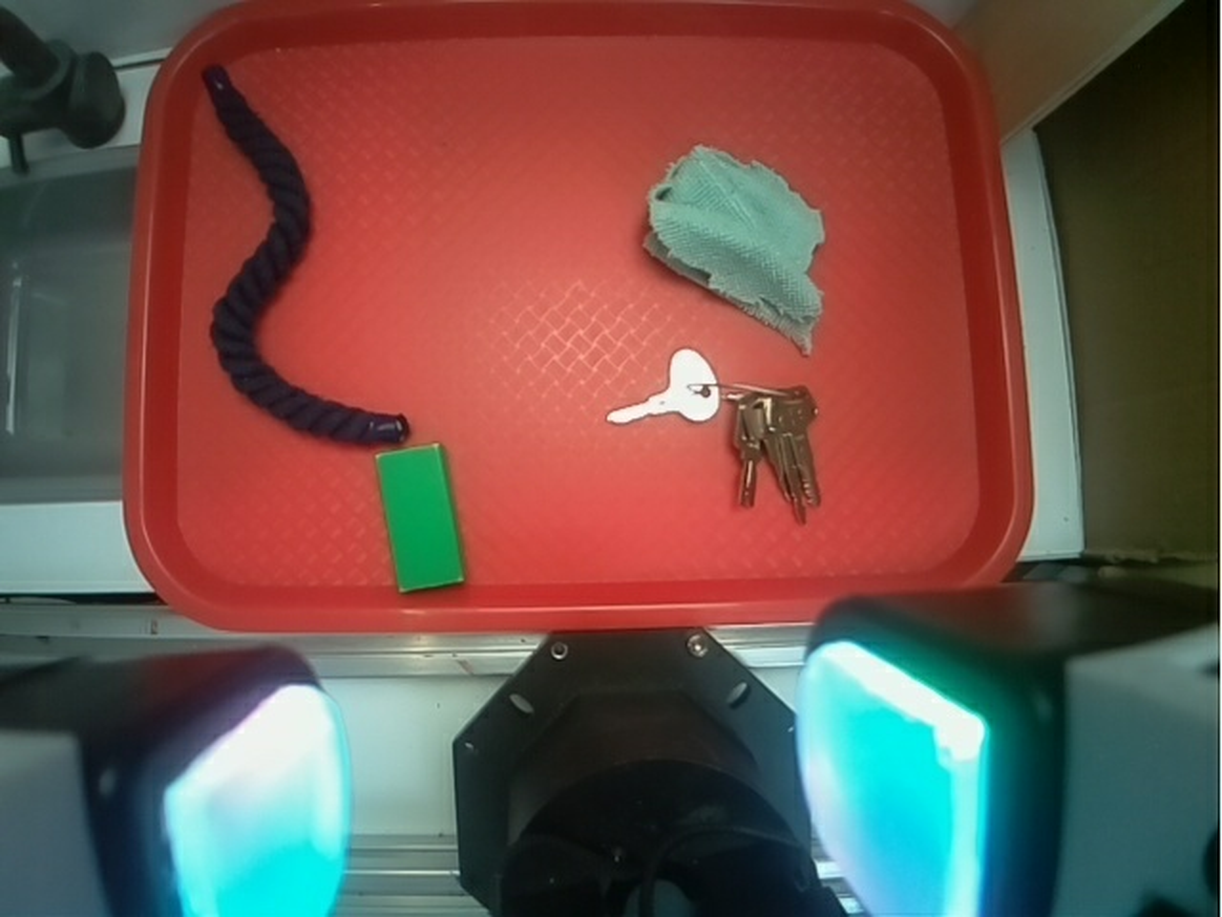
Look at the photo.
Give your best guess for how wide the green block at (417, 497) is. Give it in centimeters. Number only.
2.9
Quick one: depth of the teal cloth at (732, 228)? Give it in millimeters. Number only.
285
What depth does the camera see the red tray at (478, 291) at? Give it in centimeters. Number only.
29.6
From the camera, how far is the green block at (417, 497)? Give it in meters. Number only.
0.281
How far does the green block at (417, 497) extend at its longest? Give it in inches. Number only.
2.4
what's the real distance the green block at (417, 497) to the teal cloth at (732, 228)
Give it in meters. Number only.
0.188
